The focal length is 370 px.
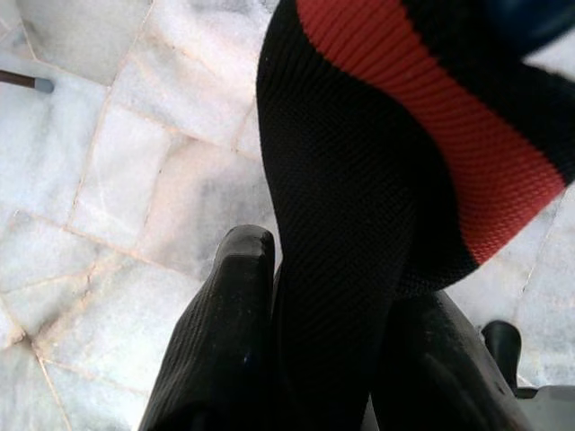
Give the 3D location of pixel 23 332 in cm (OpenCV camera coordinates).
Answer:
(-50.2, 22.1, 68.2)

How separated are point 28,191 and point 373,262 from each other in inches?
33.77

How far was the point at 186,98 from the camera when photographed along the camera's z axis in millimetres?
700

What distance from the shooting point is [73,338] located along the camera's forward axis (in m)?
0.67

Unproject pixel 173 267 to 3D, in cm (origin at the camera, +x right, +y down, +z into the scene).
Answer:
(-22.2, 9.9, 69.5)

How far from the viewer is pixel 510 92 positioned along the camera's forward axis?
51 mm

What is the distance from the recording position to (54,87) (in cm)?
72.3

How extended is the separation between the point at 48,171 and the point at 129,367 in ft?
1.37

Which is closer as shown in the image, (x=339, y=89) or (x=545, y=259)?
(x=339, y=89)

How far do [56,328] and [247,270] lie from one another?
0.76 m

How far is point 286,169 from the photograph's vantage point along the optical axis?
60 mm

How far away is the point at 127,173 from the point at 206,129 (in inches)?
7.01

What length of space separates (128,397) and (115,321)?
0.466ft

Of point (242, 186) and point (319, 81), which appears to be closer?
point (319, 81)

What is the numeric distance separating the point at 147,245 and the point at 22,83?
0.38 m

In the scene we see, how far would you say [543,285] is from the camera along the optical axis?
0.66 metres

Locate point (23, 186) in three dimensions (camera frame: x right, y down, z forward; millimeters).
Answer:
(-533, -59, 723)

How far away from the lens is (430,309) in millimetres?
66

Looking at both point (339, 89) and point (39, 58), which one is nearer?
point (339, 89)

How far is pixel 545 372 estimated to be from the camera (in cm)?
65.1

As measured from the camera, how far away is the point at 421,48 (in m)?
0.05
